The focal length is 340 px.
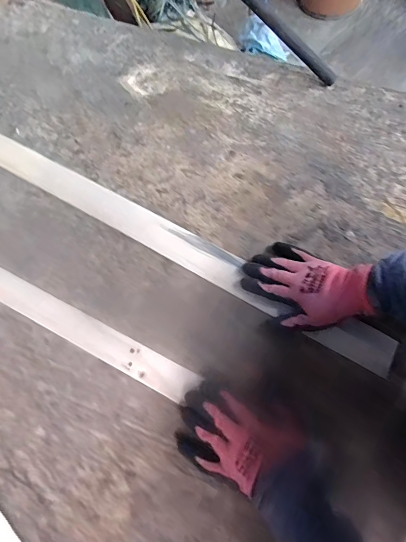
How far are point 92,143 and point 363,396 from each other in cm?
60.7

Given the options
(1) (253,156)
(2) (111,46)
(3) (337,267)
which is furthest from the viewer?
(2) (111,46)

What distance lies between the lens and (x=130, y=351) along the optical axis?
50.9cm

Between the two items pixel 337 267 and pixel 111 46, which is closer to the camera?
pixel 337 267

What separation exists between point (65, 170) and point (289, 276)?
0.431 m

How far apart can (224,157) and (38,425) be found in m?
0.465

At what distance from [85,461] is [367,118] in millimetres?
670

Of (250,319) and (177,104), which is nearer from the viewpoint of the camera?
(250,319)

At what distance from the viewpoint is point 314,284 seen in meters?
0.486

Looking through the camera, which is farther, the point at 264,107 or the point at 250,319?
the point at 264,107

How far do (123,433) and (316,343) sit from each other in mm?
271

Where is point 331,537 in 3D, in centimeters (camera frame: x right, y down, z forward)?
(12.9, 25.5, 35.0)

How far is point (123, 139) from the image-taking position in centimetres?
63.5

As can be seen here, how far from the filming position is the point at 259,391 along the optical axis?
451 mm

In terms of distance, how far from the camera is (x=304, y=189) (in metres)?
0.533

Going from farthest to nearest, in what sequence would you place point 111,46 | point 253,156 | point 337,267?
point 111,46 > point 253,156 > point 337,267

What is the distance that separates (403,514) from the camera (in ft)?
1.310

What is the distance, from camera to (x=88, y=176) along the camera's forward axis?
0.618 metres

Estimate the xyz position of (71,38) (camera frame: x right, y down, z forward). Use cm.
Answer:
(-28.2, -51.3, 74.6)

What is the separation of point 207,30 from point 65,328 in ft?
4.525

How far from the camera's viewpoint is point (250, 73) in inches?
25.16

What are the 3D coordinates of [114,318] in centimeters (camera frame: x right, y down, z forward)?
(-11.9, 6.1, 52.7)

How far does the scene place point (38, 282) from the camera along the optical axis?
56.8cm
